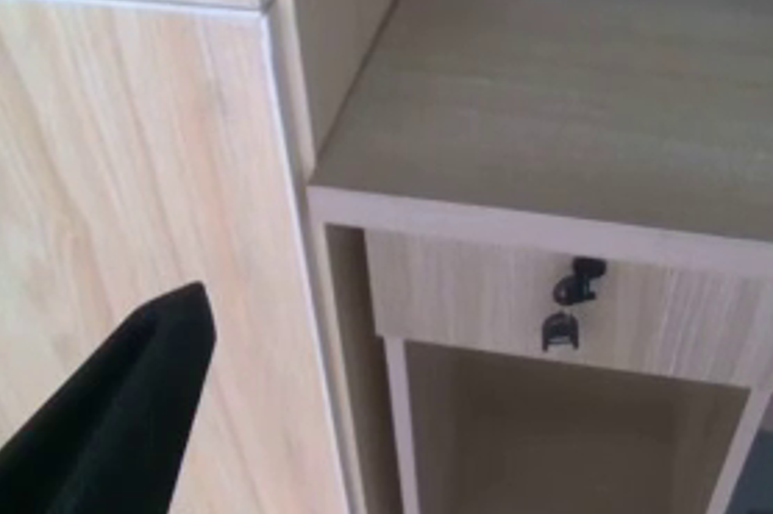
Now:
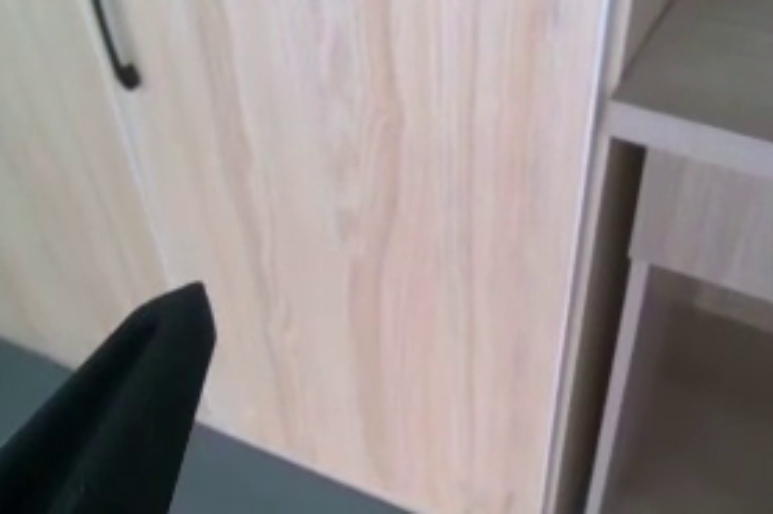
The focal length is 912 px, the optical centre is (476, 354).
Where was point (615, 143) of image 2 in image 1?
[330, 227]
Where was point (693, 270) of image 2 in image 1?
[447, 340]
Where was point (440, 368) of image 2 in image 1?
[214, 474]
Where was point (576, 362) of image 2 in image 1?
[355, 445]
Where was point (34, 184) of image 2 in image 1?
out of view
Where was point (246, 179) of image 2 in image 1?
out of view
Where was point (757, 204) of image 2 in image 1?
[492, 266]
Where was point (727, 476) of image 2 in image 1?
[549, 504]
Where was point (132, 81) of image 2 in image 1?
out of view
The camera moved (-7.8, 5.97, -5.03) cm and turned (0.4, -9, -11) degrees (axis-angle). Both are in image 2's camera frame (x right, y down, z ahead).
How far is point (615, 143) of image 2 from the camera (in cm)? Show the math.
Match in image 1: (330, 227)
Lens distortion: small
Without the rotation = (330, 227) rotated by (-0.4, 9, 11) degrees = (500, 223)
Disparity in x = 500 - 615 = -115 px
Pixels from centre = 500 - 476 = 24 px
Depth = (focal length × move right - pixels from centre × move ahead) / disparity = (912 × (-7.8) - 24 × (-5.03)) / (-115) = (-7113.6 - (-120.72)) / (-115) = -6992.88 / (-115) = 60.8 cm
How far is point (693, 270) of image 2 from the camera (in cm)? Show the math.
Match in image 1: (447, 340)
Lens distortion: small
Without the rotation = (447, 340) rotated by (-0.4, 9, 11) degrees = (593, 355)
Disparity in x = 593 - 693 = -100 px
Pixels from centre = 593 - 476 = 117 px
Depth = (focal length × move right - pixels from centre × move ahead) / disparity = (912 × (-7.8) - 117 × (-5.03)) / (-100) = (-7113.6 - (-588.51)) / (-100) = -6525.09 / (-100) = 65.3 cm
